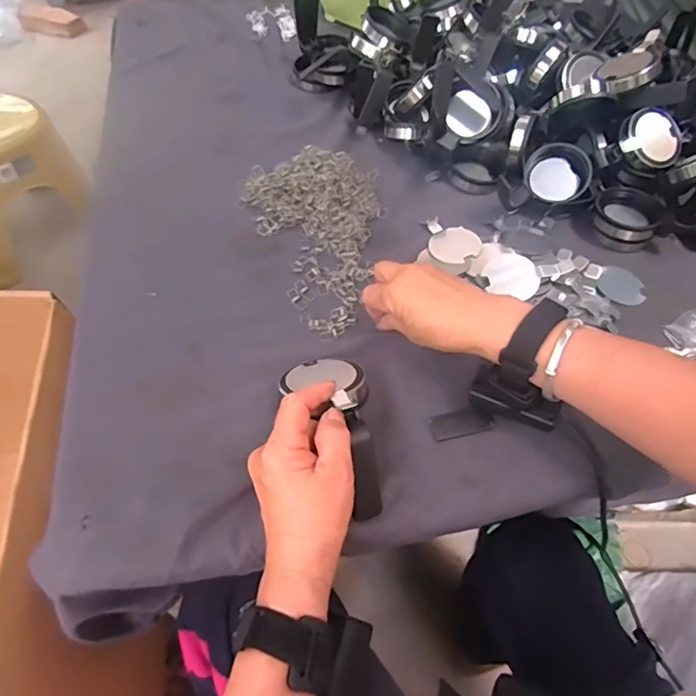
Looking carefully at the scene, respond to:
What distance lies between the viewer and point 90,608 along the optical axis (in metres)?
0.374

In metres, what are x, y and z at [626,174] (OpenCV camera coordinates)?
(0.318, -0.198, 0.575)

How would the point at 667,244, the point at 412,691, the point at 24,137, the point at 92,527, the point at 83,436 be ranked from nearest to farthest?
the point at 92,527, the point at 83,436, the point at 667,244, the point at 412,691, the point at 24,137

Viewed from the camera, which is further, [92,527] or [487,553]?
[487,553]

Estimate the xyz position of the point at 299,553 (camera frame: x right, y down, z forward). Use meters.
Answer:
(-0.029, 0.124, 0.304)

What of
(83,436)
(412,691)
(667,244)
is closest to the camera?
(83,436)

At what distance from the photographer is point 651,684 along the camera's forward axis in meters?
0.417

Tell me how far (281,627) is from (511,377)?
234mm

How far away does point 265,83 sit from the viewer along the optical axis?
0.717m

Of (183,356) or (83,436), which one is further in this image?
(183,356)

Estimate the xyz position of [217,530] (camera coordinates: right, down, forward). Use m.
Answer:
(-0.094, 0.131, 0.362)

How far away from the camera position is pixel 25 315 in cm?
64.3

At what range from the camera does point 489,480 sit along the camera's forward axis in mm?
396

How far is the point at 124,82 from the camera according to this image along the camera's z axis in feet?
2.289

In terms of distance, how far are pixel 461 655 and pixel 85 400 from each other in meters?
0.604

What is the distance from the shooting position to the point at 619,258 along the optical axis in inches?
22.04

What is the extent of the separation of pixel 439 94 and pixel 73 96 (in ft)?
5.147

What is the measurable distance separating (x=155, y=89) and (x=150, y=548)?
60.3 centimetres

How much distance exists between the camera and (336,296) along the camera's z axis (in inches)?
19.62

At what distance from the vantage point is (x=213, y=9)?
0.876 metres

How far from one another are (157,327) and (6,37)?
1.900 m

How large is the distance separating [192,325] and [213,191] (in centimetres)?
23.9

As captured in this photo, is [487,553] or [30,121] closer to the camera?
[487,553]
